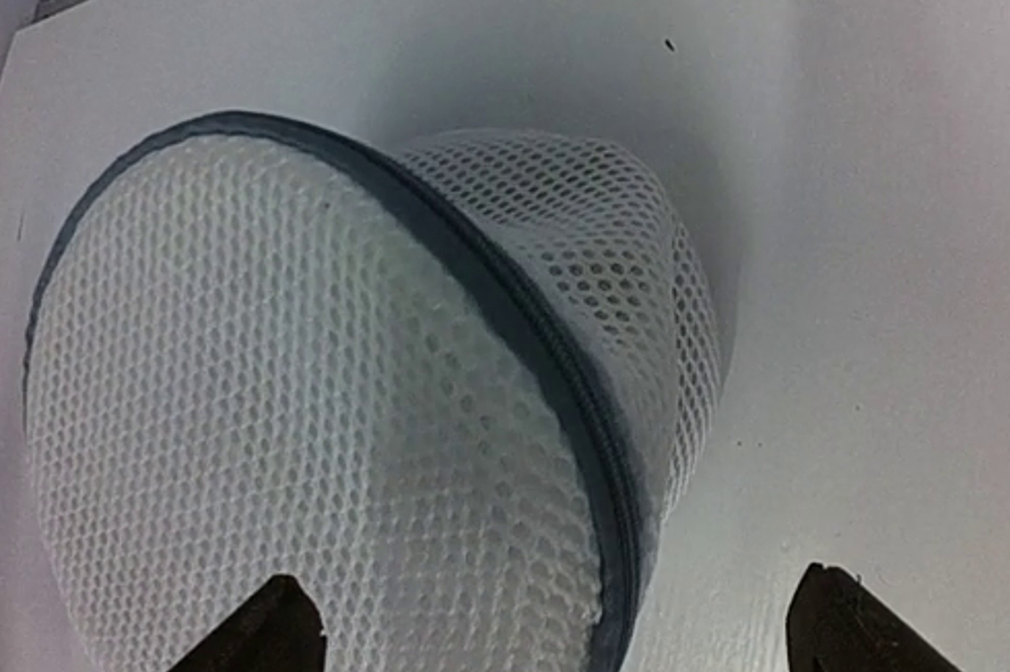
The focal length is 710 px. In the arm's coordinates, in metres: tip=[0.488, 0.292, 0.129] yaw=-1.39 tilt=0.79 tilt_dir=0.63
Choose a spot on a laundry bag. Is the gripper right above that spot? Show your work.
Laundry bag: pixel (411, 380)
Going straight down, the gripper lands at: (567, 607)
Error right in the image ≈ -0.020 m
Error up in the image ≈ 0.034 m
Image right, in the arm's axes = (cos(yaw), sin(yaw)) = (cos(-1.39), sin(-1.39)) = (0.180, -0.984)
Image up, in the arm's axes = (-sin(yaw), cos(yaw)) = (0.984, 0.180)
Move = error right × image right + error up × image up = -0.020 × (0.180, -0.984) + 0.034 × (0.984, 0.180) = (0.030, 0.026) m
Goal = tip + move = (0.488, 0.292) + (0.030, 0.026) = (0.518, 0.318) m
Length of the move = √(0.030² + 0.026²) = 0.040 m
Lined up (within 0.02 m)? 0.040 ≥ 0.02, so no
